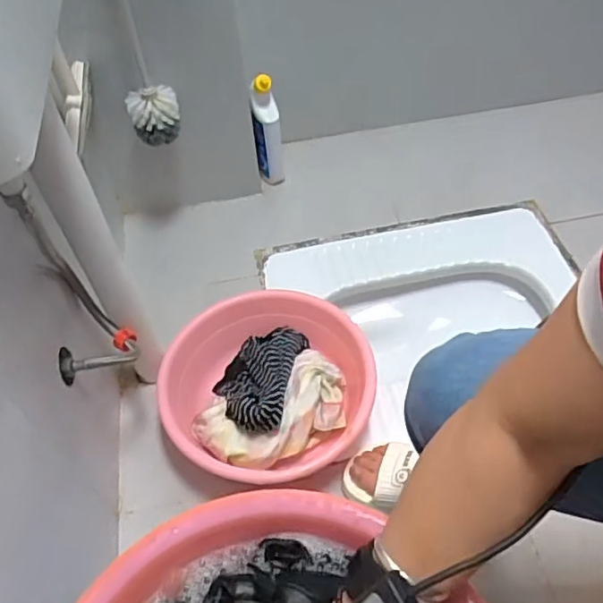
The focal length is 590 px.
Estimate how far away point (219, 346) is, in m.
0.811
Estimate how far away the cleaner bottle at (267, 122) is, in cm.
117.2
